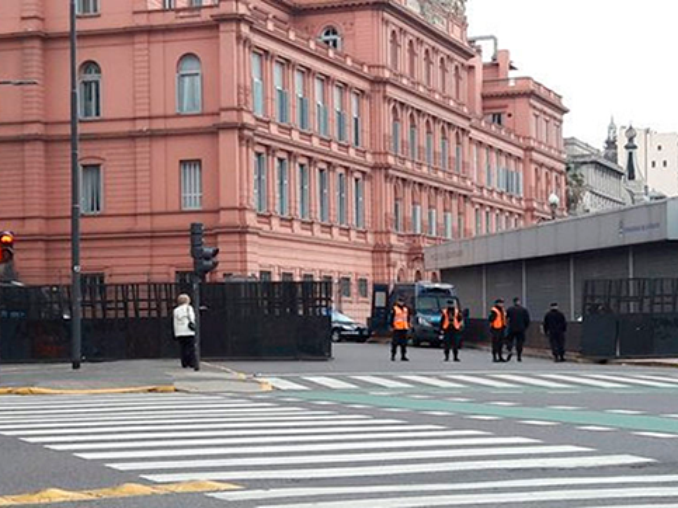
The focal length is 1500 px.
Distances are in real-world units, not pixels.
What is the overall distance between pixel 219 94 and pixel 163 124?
327 centimetres

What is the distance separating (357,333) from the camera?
65635mm

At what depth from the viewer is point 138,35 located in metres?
70.9

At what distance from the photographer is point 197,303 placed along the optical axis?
33754mm

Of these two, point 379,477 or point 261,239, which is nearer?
point 379,477

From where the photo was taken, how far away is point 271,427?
1910 centimetres

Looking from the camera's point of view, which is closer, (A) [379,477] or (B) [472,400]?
(A) [379,477]

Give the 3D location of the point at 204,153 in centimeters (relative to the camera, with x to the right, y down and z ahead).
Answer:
(-626, -466, 6970)

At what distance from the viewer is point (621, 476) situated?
1410cm

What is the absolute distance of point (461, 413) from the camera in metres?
22.0

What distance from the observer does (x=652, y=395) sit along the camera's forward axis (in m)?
27.0

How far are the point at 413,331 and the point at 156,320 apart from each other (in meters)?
19.7

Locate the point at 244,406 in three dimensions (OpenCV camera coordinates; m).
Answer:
(-1.48, 2.39, 23.57)

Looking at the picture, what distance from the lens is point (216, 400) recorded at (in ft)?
82.9

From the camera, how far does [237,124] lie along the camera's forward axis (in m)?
68.5

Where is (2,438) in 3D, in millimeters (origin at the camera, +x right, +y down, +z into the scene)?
(-4022, 2204, 17902)

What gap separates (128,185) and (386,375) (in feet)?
128

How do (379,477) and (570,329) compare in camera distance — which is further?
(570,329)

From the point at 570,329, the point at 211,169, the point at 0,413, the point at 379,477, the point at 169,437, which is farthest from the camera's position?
the point at 211,169

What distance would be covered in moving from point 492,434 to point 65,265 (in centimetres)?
5528

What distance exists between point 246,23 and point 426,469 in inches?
2210

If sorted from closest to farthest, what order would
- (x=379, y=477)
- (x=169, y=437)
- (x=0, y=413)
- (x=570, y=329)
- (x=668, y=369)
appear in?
(x=379, y=477) → (x=169, y=437) → (x=0, y=413) → (x=668, y=369) → (x=570, y=329)

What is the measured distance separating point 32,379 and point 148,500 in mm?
18742
